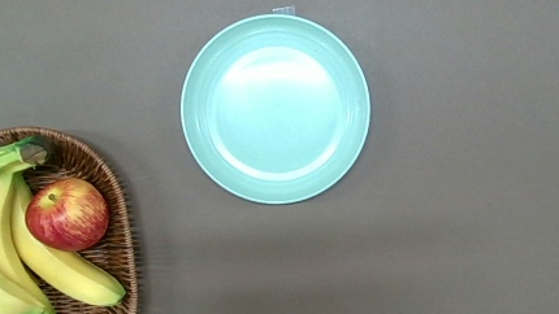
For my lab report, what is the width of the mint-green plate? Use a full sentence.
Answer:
Measured across, the mint-green plate comes to 19.8 cm.
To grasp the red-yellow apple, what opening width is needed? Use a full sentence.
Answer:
The physical width of the red-yellow apple comes out to 7.8 cm.
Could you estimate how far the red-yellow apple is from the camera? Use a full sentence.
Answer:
In camera coordinates, the red-yellow apple has a depth of 49.7 cm.
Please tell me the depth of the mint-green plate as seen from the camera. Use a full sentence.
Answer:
As far as I can tell, the mint-green plate is 54.5 cm from the camera.
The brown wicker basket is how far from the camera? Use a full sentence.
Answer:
Along the camera's viewing axis, the brown wicker basket is 54.4 cm out.
